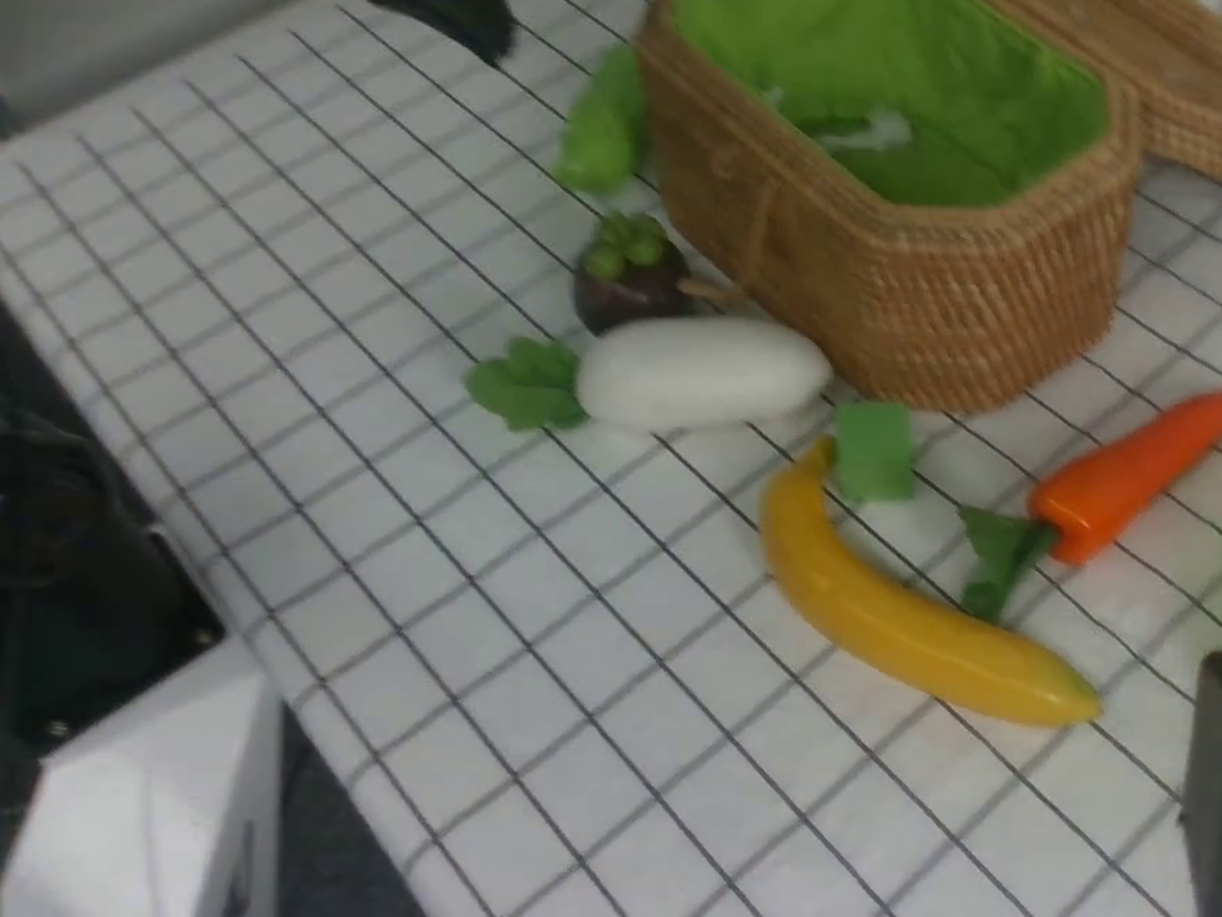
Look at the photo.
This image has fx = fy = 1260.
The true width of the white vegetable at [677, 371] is 0.055 meters.
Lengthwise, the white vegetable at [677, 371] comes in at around 0.127 meters.
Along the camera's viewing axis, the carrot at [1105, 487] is 0.576 meters out.
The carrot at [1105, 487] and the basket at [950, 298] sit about 0.112 meters from each other.
